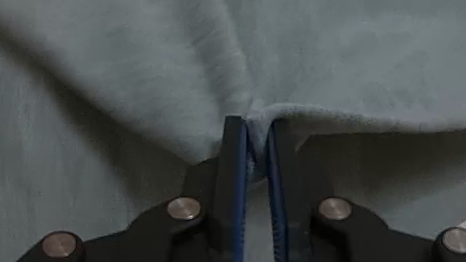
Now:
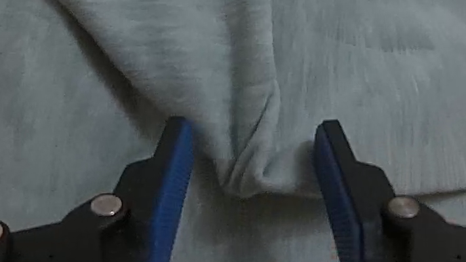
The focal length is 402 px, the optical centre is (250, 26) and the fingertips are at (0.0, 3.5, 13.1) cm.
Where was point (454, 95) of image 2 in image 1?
[419, 87]
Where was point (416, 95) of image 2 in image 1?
[383, 93]
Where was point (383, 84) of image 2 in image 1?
[351, 86]
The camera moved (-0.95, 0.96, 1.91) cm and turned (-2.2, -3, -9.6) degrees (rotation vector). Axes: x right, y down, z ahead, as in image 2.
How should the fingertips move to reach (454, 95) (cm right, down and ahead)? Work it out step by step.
In image 1: (419, 87)
Lens distortion: too large to triangulate
Estimated depth ≈ 17.1 cm
Right of the camera ≈ 9.7 cm
Down from the camera ≈ 3.3 cm
Offset = (right, down, depth) − fingertips = (9.7, 3.3, 17.1) − (0.0, 3.5, 13.1) = (9.7, -0.2, 4.0) cm
Between the fingers? no
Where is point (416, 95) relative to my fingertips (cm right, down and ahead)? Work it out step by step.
In image 1: (383, 93)
Lens distortion: too large to triangulate
Estimated depth ≈ 16.2 cm
Right of the camera ≈ 7.2 cm
Down from the camera ≈ 3.0 cm
Offset = (right, down, depth) − fingertips = (7.2, 3.0, 16.2) − (0.0, 3.5, 13.1) = (7.2, -0.5, 3.1) cm
Between the fingers? no
